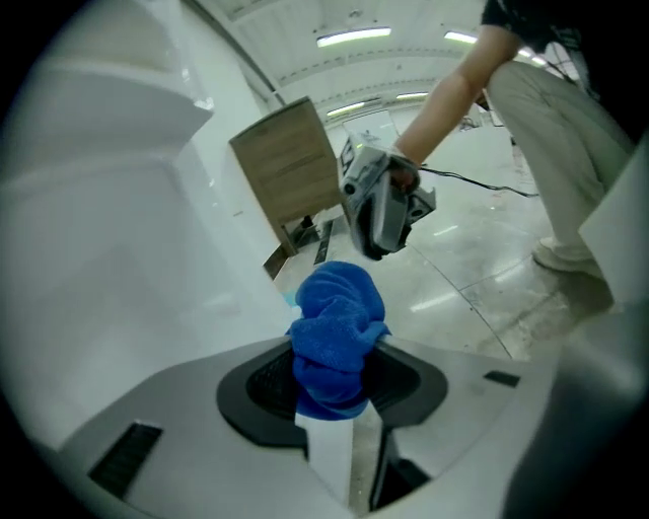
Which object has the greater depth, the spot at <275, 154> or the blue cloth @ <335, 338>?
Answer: Looking at the spot at <275, 154> and the blue cloth @ <335, 338>, the one further back is the spot at <275, 154>.
